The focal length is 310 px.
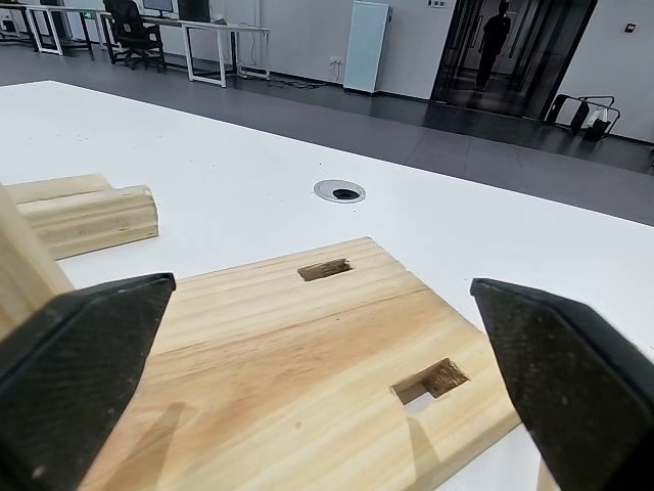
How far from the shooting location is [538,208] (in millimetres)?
355

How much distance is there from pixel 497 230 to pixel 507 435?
21.9 cm

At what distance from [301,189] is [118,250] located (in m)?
0.181

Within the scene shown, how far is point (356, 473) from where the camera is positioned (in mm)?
102

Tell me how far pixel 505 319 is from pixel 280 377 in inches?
3.45

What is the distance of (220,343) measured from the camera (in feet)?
0.461

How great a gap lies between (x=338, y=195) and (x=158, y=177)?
0.618 ft

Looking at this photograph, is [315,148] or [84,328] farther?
[315,148]

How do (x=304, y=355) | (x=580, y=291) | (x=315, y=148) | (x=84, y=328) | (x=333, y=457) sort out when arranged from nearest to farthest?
(x=84, y=328) < (x=333, y=457) < (x=304, y=355) < (x=580, y=291) < (x=315, y=148)

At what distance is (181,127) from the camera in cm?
46.1

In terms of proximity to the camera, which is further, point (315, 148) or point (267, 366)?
point (315, 148)

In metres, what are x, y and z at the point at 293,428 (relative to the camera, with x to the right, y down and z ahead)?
(-0.012, 0.059, 0.112)

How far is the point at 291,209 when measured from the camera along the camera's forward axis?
29.8cm

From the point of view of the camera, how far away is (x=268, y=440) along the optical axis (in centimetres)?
10.9

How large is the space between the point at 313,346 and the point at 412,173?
0.331 m

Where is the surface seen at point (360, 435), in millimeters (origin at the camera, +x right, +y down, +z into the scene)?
(12, 62, 112)

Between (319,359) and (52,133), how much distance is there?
47.7 cm

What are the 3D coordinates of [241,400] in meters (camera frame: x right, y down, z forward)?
(-0.033, 0.053, 0.120)

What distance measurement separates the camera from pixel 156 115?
19.55 inches

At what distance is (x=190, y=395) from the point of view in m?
0.120

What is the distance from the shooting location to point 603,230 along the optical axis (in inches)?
12.81

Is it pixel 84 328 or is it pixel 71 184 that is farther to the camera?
pixel 71 184

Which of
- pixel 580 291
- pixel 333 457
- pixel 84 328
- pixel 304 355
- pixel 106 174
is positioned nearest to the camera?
pixel 84 328
